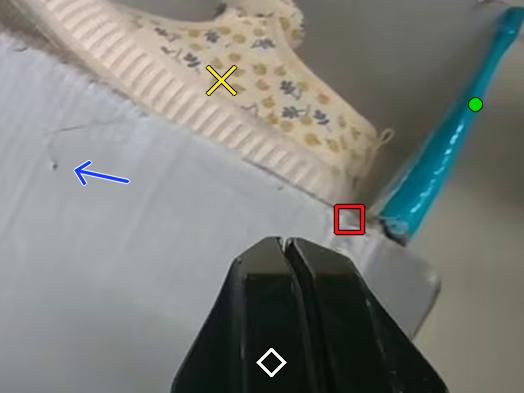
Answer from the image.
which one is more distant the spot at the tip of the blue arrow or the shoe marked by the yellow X shoe marked by the yellow X
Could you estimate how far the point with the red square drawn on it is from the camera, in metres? 0.134
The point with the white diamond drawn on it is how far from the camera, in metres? 0.063
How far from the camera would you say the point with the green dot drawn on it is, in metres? 0.183
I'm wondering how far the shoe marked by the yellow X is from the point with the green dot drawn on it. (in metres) 0.085
